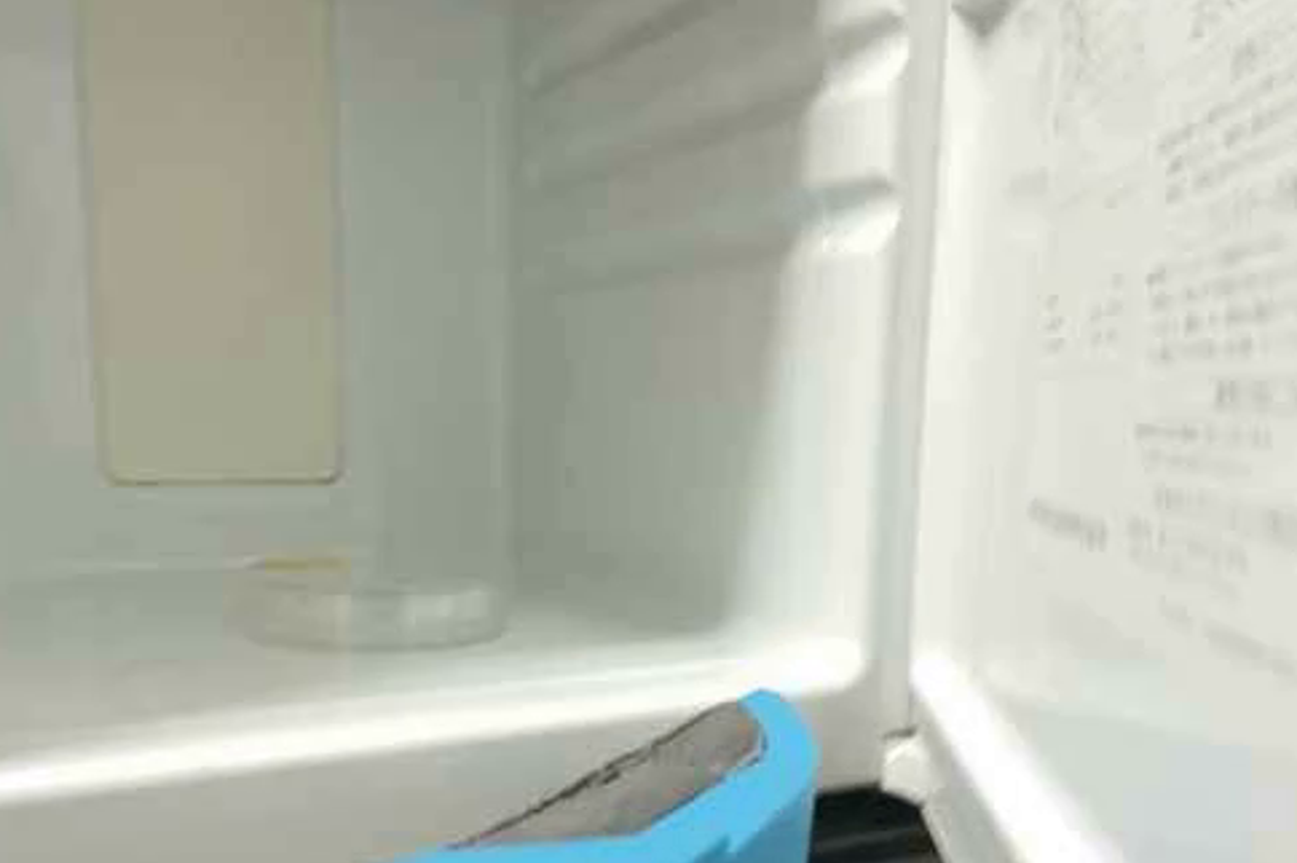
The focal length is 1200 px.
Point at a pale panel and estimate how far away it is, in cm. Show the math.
Position in the image: (213, 223)
Endpoints: (86, 210), (335, 201)
Size in pixels = √((335 - 86)² + (210 - 201)²) = 249 px
True size ≈ 9.6 cm
Distance = focal length × true size / size in pixels = 1200 × 9.6 / 249 = 46.3 cm
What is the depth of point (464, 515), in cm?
55.1
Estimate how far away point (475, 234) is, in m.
0.535
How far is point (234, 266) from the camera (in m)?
0.496
